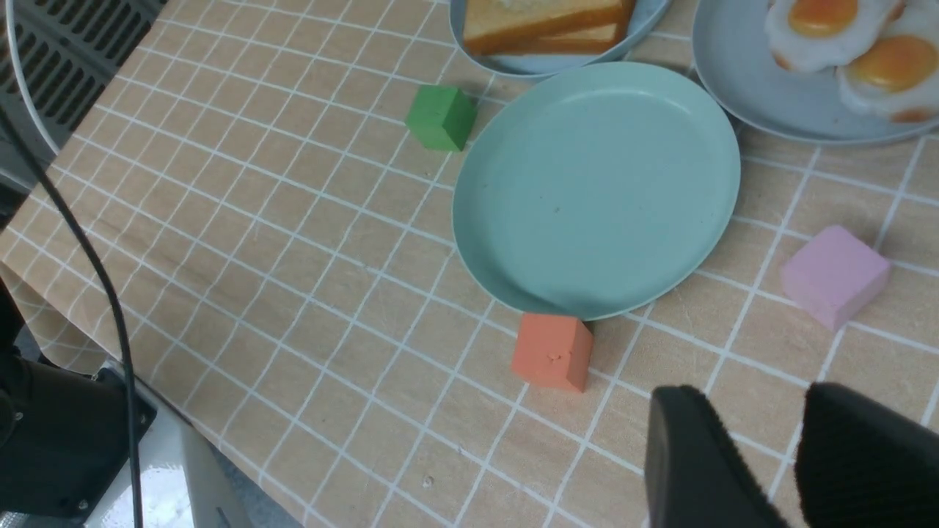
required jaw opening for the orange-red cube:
45 millimetres
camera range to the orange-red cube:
375 millimetres
